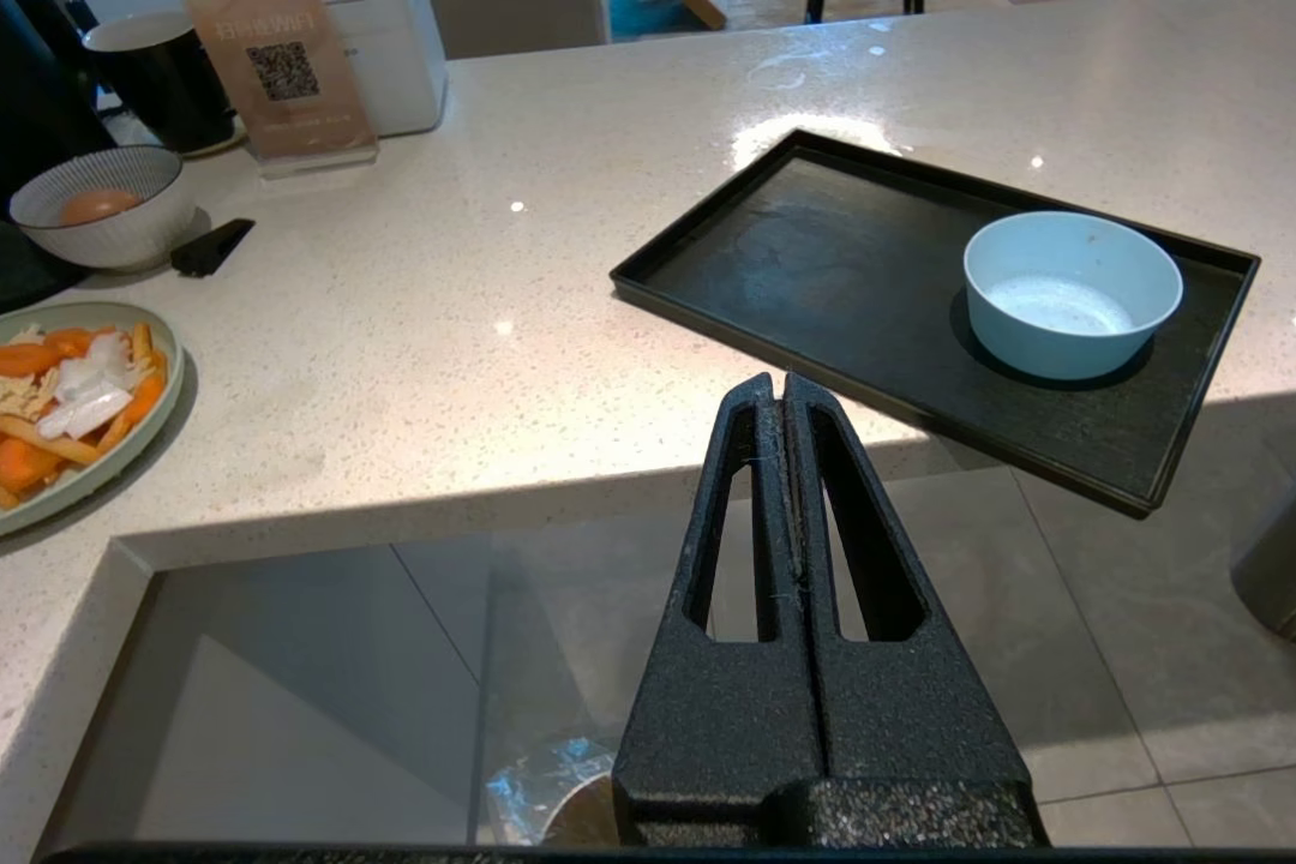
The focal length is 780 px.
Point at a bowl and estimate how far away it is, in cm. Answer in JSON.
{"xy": [1075, 289], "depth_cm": 50.2}
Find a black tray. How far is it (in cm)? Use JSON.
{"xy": [803, 268], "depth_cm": 54.7}
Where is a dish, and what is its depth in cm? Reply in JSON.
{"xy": [41, 496], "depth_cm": 44.5}
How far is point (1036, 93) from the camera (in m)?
0.725
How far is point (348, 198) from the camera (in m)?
0.647
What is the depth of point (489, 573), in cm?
121.6
